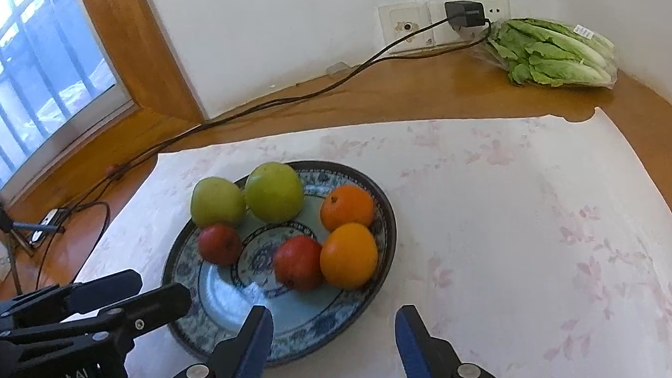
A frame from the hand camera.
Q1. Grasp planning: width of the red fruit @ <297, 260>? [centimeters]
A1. It's about 2.8 cm across.

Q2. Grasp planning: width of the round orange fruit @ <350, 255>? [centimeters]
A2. It's about 3.1 cm across.

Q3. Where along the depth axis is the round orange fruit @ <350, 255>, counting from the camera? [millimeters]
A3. Depth: 164 mm.

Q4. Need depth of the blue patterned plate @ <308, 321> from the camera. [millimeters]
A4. About 174 mm from the camera.

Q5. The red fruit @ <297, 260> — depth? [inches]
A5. The camera is 6.8 in from the red fruit @ <297, 260>.

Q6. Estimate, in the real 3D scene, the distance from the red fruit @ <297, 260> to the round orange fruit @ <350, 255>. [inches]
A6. Around 1.2 in, point to point.

